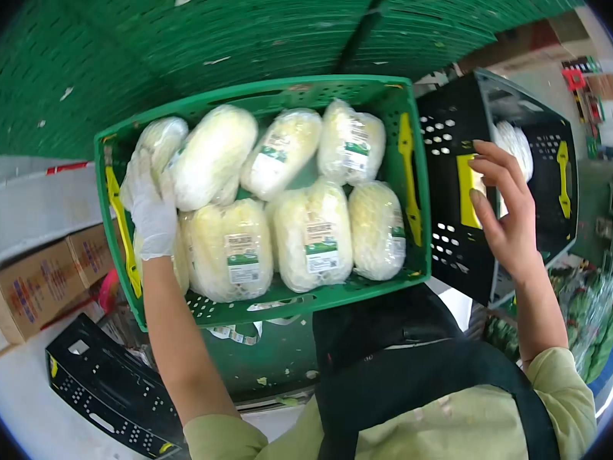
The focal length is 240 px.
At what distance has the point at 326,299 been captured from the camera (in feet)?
1.42

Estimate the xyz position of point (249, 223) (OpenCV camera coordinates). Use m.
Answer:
(-0.101, -0.011, 0.408)

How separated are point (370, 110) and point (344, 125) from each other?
0.12 meters

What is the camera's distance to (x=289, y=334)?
50.94 inches

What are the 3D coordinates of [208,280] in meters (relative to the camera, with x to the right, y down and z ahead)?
(-0.177, 0.092, 0.394)

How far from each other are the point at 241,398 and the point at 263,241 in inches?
63.56

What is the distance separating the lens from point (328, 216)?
1.317 feet

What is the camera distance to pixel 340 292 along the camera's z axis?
0.44 m

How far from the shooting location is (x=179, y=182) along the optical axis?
1.105 ft

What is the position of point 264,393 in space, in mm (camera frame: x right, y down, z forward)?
(-310, 1214, 1418)

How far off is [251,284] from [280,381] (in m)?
1.36

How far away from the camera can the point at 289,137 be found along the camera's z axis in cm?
45.3

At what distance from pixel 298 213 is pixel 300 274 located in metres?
0.11

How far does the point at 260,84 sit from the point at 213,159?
0.489ft

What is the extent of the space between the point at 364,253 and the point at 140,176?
1.359 feet

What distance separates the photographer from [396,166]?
476mm

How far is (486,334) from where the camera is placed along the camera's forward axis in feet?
4.79

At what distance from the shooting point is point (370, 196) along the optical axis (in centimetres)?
42.7
